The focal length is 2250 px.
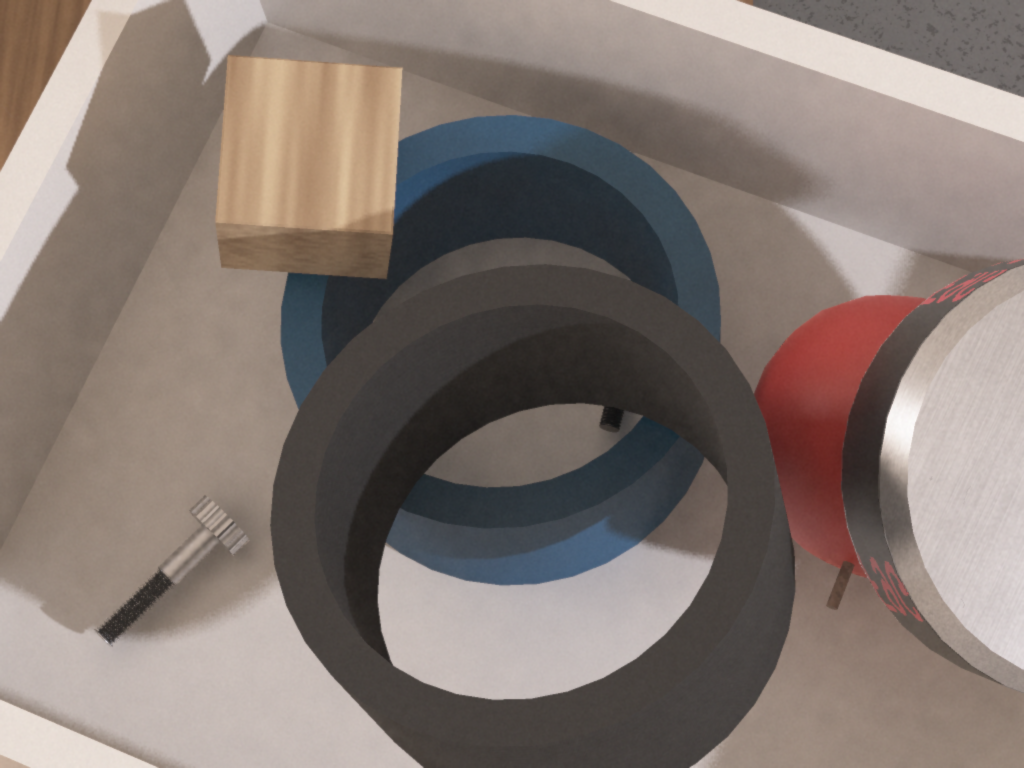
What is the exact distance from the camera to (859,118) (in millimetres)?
474

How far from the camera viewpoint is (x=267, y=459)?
20.45 inches

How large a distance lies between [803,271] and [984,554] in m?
0.129

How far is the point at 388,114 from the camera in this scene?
1.488ft

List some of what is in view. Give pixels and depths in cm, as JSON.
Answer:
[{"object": "bolt", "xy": [178, 564], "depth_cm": 50.2}]

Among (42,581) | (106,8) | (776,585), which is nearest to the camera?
(776,585)

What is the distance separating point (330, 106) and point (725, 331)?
0.119 m

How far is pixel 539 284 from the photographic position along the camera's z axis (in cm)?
42.2

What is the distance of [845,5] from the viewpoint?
0.554 m

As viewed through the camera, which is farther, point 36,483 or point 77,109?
point 36,483

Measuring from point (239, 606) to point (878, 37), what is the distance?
0.680ft

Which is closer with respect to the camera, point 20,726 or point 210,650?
point 20,726

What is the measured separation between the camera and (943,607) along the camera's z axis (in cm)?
41.1

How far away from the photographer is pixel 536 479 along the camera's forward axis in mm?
513

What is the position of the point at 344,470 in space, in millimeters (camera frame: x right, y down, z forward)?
(-32, 16, 428)

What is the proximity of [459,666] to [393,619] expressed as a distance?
0.061 ft

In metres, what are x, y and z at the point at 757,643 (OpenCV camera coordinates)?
(0.045, 0.047, 0.411)

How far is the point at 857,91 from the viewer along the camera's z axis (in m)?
0.463
